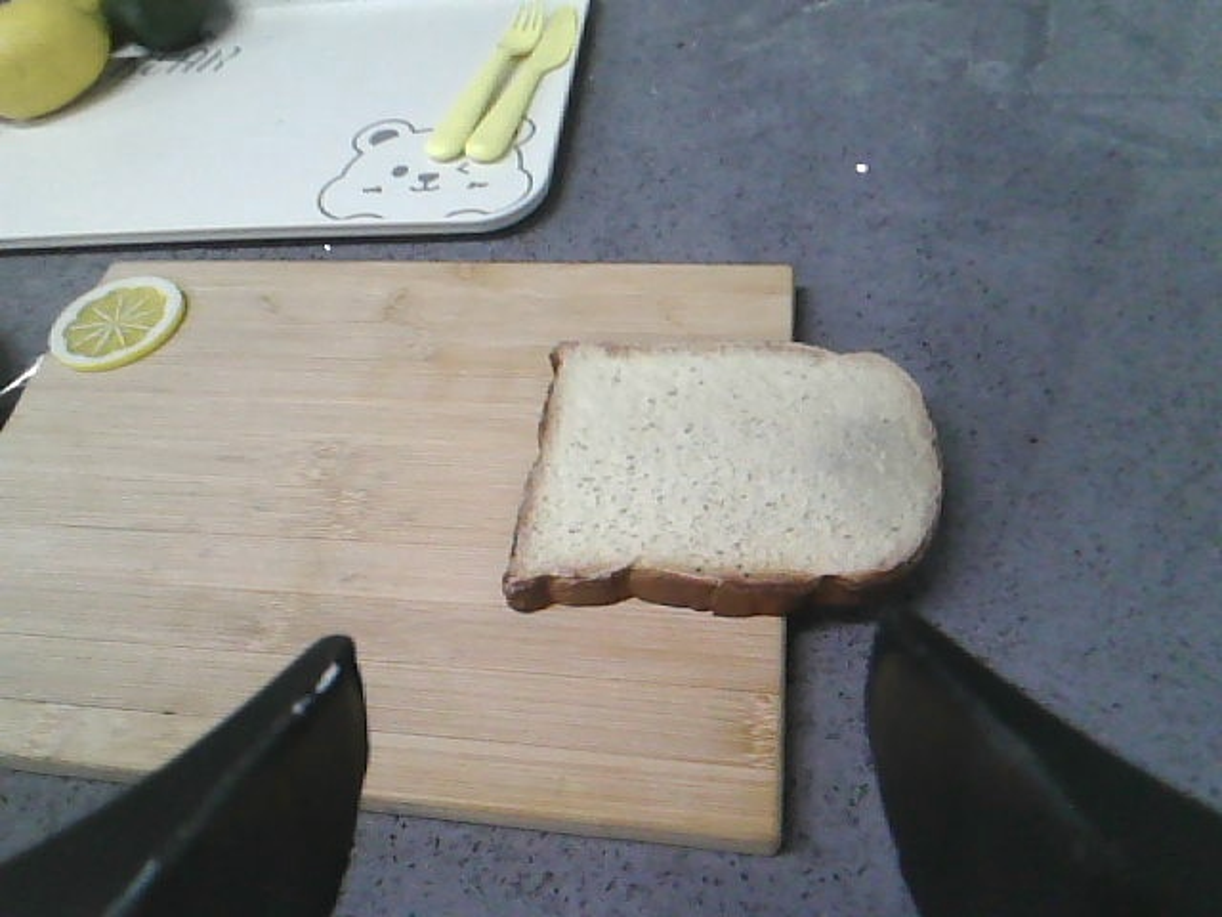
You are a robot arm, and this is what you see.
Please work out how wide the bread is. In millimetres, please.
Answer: ~135mm
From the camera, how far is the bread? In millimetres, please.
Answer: ~313mm
